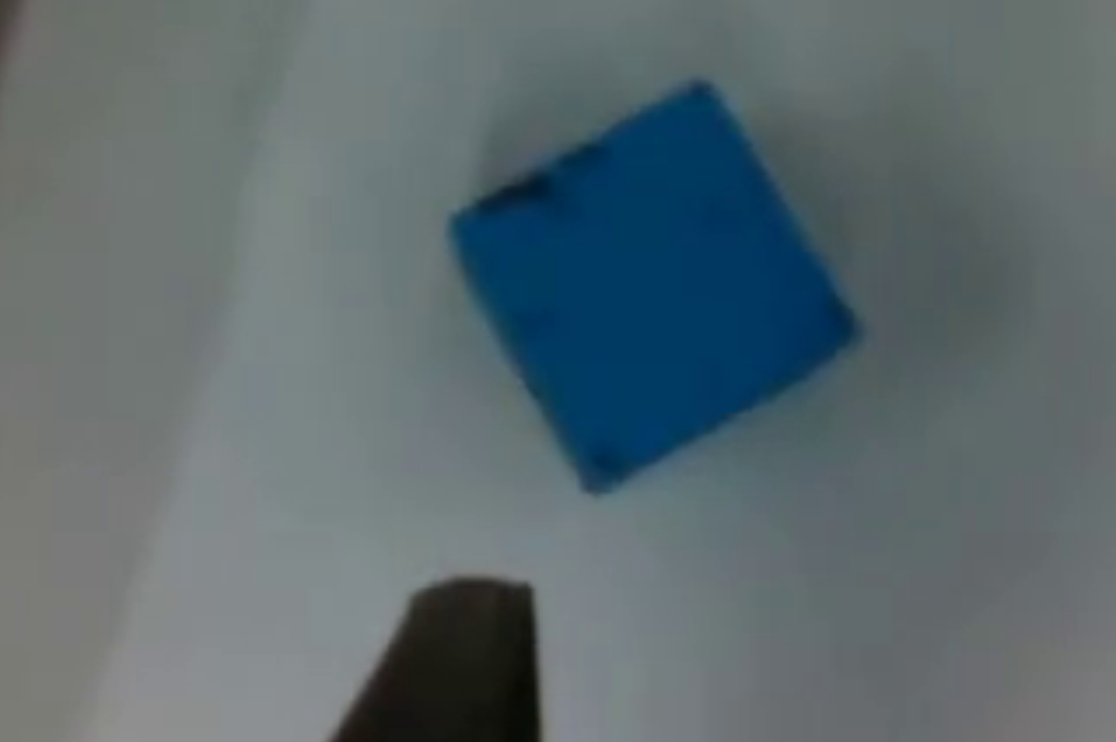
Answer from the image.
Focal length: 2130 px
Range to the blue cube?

0.341 meters

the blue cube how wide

0.050 meters

